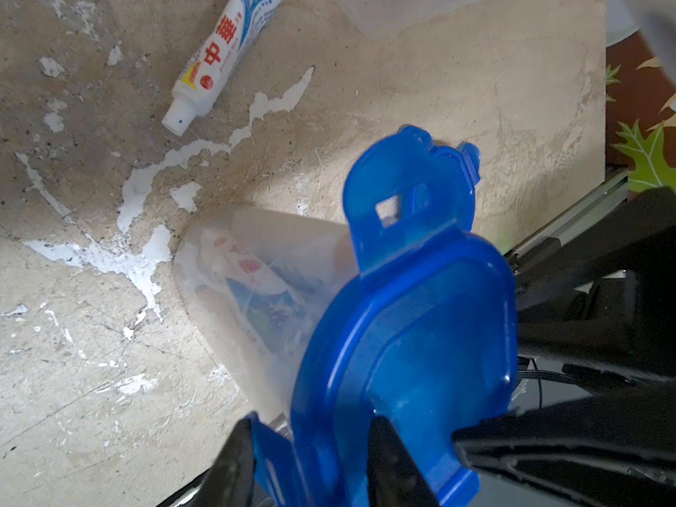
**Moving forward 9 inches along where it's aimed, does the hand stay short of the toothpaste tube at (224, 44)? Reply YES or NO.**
NO

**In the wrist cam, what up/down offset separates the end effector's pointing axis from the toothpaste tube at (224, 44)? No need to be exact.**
3 inches up

